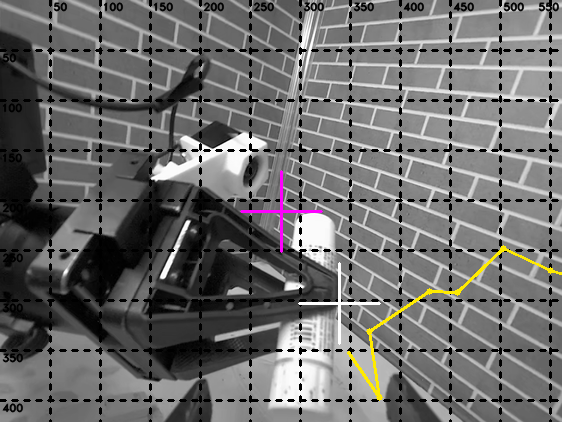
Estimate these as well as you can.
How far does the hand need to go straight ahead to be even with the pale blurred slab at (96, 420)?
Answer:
The pale blurred slab at (96, 420): 13 centimetres.
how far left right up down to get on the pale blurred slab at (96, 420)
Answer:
I'd say 21 centimetres left and 22 centimetres down.
